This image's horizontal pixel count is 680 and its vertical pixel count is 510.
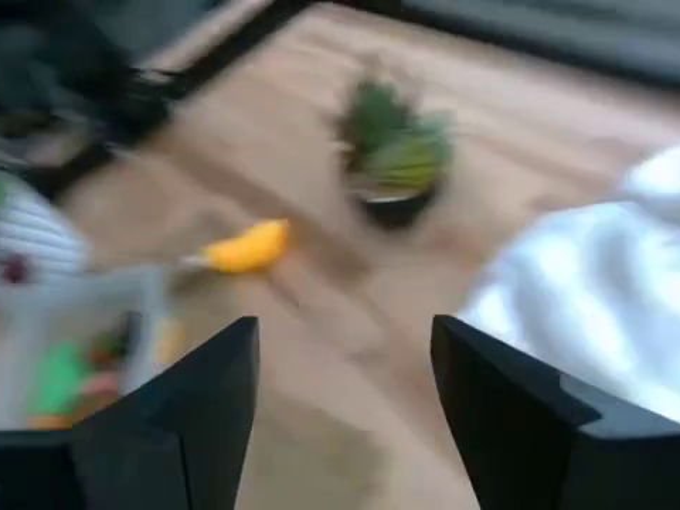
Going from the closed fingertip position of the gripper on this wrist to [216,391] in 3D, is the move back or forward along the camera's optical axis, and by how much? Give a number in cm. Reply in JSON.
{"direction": "back", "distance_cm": 3.9}

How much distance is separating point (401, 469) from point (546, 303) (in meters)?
0.162

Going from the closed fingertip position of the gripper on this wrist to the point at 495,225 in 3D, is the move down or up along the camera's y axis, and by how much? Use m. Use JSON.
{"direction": "up", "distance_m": 0.046}

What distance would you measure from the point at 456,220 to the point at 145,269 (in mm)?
303

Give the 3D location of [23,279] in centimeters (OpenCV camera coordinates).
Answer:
(-34.4, 2.7, 47.2)

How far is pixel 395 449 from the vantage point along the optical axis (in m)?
0.349

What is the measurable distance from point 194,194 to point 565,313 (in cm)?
43.8

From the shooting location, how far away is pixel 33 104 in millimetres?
348

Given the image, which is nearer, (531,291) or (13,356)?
(531,291)

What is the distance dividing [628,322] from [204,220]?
43.3cm

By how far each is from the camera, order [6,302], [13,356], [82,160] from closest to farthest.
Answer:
[13,356]
[6,302]
[82,160]

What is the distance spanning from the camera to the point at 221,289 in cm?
47.6

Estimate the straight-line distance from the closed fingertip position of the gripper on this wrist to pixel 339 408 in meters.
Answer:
0.288

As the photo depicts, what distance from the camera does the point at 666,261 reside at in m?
0.349

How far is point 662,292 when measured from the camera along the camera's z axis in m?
0.327

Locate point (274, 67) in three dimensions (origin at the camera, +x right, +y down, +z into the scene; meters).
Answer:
(-0.101, -0.287, 0.696)

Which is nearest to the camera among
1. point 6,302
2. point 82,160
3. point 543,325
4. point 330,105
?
point 543,325

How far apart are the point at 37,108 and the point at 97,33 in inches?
11.55

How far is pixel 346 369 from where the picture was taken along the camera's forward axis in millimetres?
397

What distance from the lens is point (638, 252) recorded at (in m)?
0.356

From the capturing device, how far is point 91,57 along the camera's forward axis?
578 millimetres

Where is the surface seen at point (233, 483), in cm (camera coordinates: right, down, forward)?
(-2.0, 4.2, 8.2)

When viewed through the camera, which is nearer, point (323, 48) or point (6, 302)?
point (6, 302)

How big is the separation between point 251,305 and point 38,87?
26.4cm

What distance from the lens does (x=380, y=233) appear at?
0.471 m

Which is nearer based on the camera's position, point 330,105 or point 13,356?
point 13,356

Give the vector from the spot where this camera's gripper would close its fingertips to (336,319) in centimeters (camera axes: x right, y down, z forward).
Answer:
(-0.7, 4.1, 31.8)
